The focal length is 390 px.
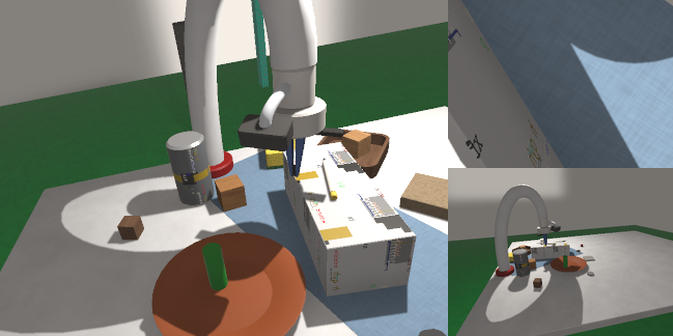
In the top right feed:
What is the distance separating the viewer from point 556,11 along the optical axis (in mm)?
181

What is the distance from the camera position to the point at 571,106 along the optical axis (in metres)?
0.198

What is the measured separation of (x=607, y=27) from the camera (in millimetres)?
185

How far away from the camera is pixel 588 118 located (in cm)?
20.1

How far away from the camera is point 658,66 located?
0.193 m

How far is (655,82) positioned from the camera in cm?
19.6

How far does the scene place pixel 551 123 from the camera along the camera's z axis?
0.201m
